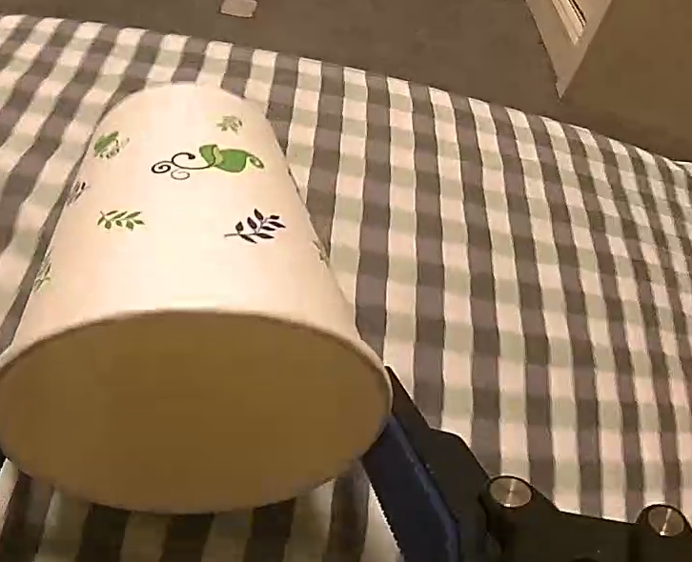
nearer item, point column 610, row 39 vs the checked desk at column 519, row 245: the checked desk at column 519, row 245
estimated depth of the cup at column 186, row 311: 7 cm
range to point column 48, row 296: 8 cm
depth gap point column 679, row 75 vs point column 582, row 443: 94 cm
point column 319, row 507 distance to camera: 14 cm
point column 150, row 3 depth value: 107 cm
